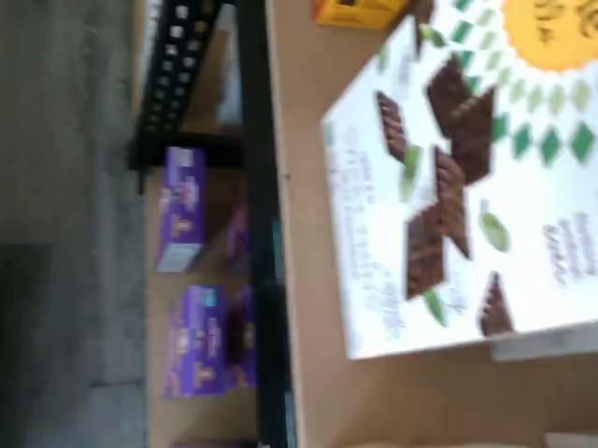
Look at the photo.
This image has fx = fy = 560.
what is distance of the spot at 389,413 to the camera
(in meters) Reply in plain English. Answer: From the viewpoint of this photo, the spot at 389,413 is 0.301 m away.
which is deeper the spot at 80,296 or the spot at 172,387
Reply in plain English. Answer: For the spot at 80,296 versus the spot at 172,387, the deeper object is the spot at 80,296.
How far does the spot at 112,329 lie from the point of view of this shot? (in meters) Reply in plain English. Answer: The spot at 112,329 lies at roughly 0.954 m from the camera.
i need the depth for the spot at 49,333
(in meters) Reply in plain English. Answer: The spot at 49,333 lies at roughly 0.918 m from the camera.
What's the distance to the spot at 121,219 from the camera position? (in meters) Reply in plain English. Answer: The image puts the spot at 121,219 at a depth of 1.011 m.
